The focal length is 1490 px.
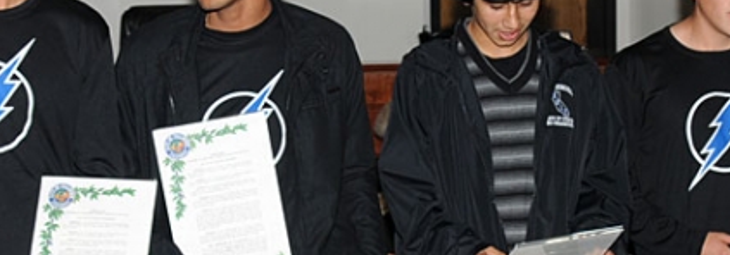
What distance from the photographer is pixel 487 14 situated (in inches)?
121

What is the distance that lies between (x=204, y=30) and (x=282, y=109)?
23 cm

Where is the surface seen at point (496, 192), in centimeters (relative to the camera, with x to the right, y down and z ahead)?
(27, 14, 311)

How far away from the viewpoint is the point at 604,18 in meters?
9.05

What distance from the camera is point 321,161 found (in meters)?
3.06

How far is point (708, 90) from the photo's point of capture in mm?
3335

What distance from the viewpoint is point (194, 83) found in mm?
3014

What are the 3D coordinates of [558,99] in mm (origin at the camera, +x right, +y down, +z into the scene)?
(406, -60, 3120)

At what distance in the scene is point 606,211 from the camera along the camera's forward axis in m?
3.16

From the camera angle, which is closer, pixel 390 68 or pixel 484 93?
pixel 484 93

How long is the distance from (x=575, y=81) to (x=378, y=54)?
5463 millimetres

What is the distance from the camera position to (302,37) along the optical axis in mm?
3084

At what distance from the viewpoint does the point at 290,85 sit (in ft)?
9.99

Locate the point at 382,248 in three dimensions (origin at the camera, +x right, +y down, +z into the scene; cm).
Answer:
(4, 25, 311)

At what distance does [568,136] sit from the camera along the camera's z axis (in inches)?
123

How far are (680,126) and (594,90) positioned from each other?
0.27 meters

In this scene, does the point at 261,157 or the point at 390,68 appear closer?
the point at 261,157

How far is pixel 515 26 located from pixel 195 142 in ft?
2.28

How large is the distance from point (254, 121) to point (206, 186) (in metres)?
0.16

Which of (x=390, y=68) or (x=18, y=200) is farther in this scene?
(x=390, y=68)

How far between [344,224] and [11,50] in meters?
0.76
